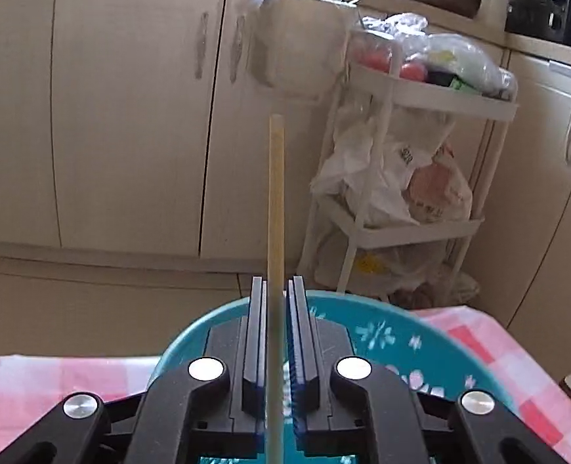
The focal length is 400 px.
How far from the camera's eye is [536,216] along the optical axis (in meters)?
0.854

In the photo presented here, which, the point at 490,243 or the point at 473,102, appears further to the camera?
the point at 490,243

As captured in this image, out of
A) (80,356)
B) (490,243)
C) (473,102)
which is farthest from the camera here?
(490,243)

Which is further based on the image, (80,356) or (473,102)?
(80,356)

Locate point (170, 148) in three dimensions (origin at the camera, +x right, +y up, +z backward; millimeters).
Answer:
(-262, 187, -881)

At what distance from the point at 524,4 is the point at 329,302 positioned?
1323 millimetres

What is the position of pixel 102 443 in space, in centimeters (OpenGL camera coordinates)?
(-3.5, -4.3, -6.6)

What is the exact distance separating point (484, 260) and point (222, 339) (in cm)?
109.5

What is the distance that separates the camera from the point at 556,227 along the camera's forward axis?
2.595 ft

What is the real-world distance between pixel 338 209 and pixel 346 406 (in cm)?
74.7

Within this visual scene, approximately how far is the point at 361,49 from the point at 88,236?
0.794m

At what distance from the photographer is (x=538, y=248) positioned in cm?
85.0

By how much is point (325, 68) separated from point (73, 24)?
541 millimetres

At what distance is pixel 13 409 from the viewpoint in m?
0.226

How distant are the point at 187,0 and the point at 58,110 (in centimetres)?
37.9

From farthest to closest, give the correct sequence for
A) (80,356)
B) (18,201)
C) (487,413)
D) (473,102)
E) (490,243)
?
(490,243) > (18,201) > (80,356) > (473,102) > (487,413)

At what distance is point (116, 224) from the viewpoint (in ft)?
3.139

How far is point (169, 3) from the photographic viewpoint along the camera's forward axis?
0.713 m

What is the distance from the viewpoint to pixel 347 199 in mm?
811

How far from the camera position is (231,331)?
10.1 centimetres

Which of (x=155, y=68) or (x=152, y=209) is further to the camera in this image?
(x=152, y=209)

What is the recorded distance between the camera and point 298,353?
95 millimetres

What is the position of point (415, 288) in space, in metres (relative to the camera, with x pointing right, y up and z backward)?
(0.315, -0.141, -0.941)
